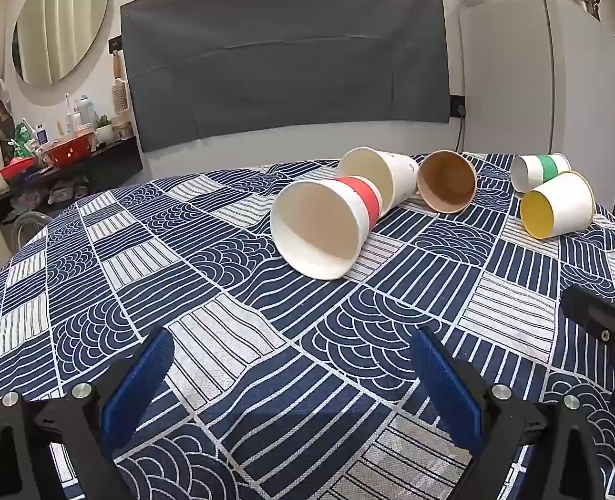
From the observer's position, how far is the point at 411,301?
7.69 inches

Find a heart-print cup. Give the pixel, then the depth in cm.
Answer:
[387,173], 27.1 cm

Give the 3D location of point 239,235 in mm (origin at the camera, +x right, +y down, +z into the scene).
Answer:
(-69, -14, 292)

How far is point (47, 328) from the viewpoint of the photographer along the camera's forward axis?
17.4cm

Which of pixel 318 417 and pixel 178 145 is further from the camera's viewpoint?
pixel 178 145

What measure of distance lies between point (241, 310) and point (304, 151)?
34.46 inches

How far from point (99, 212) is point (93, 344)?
339 millimetres

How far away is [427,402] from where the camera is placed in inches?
5.03

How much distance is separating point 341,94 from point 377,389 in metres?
0.959

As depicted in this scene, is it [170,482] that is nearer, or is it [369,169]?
[170,482]

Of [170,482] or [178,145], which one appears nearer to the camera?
[170,482]

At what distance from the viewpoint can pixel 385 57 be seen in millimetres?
825

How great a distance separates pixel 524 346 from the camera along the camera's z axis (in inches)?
5.73

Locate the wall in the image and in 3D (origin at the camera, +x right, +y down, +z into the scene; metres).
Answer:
(283, 144), at (-0.079, -0.362, 0.966)

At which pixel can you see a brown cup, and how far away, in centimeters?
(446, 181), 33.6 centimeters

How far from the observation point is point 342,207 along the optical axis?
0.645ft

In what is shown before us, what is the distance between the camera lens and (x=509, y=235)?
26.1 cm

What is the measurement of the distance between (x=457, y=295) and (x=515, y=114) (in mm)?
835

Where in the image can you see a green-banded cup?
(539, 170)

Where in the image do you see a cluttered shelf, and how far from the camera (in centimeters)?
[63,159], 60.7 centimeters

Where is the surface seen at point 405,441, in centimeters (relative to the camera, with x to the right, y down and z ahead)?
(4.7, 8.9, 11.1)

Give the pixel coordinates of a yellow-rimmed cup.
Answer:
(558, 210)

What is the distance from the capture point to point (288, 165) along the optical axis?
482 mm
